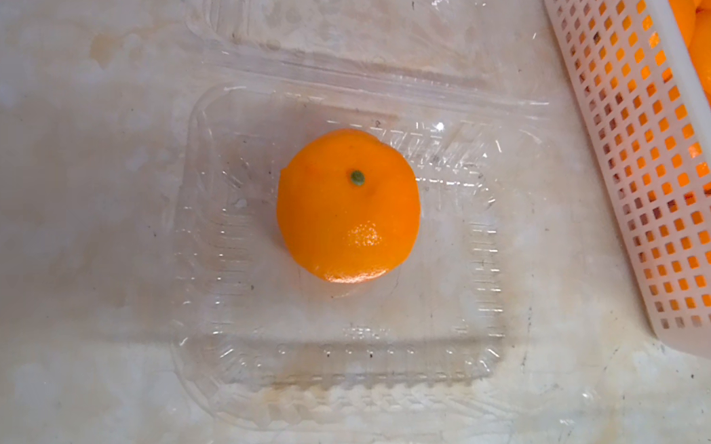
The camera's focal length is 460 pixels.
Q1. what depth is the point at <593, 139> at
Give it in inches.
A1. 13 in from the camera.

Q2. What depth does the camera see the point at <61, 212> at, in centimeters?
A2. 23 cm, roughly.

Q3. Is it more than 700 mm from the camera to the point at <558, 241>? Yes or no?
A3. No.

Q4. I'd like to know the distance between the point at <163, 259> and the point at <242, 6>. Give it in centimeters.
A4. It's about 16 cm.

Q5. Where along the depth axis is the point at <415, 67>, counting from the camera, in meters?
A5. Its depth is about 0.31 m.

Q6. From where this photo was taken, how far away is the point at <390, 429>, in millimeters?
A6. Roughly 239 mm.

